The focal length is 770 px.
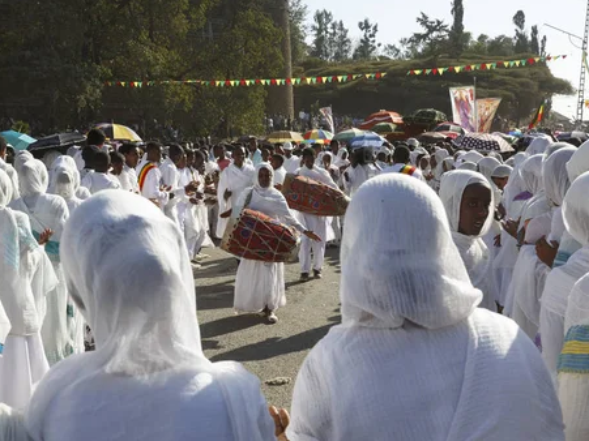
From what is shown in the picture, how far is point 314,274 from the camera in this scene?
10.4m

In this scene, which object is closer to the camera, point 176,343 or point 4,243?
point 176,343

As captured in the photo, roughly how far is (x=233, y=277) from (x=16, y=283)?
5545 mm

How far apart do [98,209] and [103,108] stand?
92.6 feet

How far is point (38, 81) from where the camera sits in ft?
70.5

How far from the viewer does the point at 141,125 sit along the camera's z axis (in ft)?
87.1

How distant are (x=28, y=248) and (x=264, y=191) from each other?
336 cm

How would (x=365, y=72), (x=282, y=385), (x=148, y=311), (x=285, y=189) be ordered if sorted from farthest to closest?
(x=365, y=72), (x=285, y=189), (x=282, y=385), (x=148, y=311)

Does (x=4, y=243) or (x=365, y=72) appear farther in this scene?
(x=365, y=72)

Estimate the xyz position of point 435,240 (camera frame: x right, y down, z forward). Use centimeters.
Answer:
(35, 5, 190)

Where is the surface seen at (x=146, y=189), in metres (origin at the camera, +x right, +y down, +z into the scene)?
(-1.87, -0.39, 9.73)

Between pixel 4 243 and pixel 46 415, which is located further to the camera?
pixel 4 243

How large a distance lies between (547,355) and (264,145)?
47.5 feet

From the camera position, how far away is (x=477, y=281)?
4.34 m

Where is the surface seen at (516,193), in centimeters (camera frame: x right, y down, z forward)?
(201, -24, 703)

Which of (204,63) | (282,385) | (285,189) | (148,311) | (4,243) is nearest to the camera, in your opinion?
(148,311)

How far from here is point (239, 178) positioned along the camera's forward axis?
11.3 meters

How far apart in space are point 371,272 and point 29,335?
3647 mm

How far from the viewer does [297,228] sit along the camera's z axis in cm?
791

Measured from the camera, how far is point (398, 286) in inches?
73.4

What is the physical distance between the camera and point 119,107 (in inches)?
1157

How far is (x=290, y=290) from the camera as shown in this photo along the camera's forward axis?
31.4 ft

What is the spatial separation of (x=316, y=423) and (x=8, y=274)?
11.2 ft
